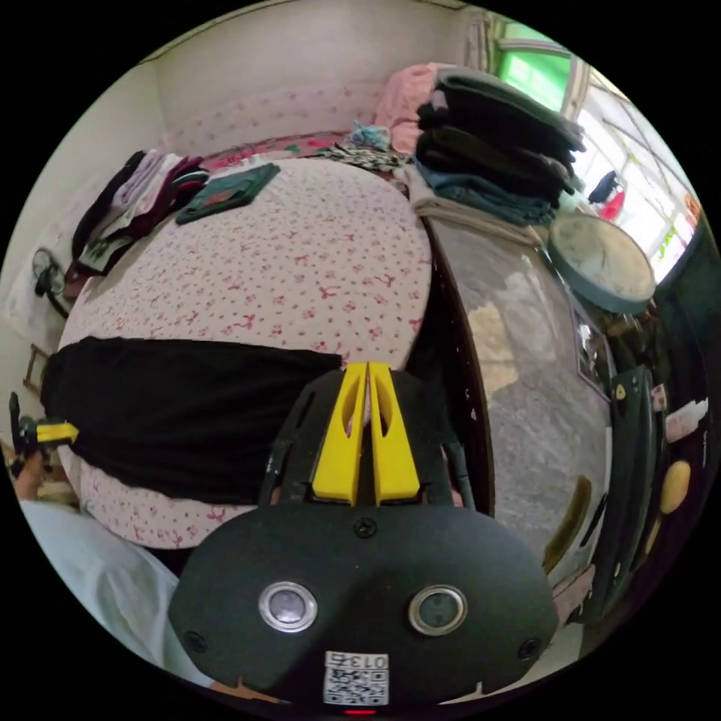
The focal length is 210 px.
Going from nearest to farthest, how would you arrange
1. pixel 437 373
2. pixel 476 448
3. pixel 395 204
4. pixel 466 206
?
pixel 476 448
pixel 437 373
pixel 466 206
pixel 395 204

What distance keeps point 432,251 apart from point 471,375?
245mm

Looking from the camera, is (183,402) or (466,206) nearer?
(183,402)

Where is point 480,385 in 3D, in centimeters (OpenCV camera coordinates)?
(13.7, 2.4, 21.9)

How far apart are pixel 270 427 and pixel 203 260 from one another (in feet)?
1.168

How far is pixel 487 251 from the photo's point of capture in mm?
312

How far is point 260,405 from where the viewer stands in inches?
8.16

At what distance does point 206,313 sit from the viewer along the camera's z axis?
0.854ft

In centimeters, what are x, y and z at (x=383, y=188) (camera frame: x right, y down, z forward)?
(5.8, -46.3, 43.8)

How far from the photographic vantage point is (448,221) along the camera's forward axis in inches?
13.43

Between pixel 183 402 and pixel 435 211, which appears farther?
pixel 435 211

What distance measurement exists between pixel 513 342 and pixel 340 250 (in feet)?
0.978

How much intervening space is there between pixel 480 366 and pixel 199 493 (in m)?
0.356

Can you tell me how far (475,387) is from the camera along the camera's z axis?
0.748ft

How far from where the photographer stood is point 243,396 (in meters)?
0.210

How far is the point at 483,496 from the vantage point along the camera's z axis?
0.609 ft

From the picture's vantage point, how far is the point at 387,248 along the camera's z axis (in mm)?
324

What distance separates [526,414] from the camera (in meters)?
0.201

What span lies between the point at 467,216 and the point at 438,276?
167 mm

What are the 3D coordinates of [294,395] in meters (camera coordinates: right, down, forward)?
(-0.072, 0.032, 0.217)

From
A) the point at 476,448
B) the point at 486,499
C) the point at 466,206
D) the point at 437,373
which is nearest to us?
the point at 486,499

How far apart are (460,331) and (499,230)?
11.48 inches

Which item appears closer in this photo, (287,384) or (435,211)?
(287,384)
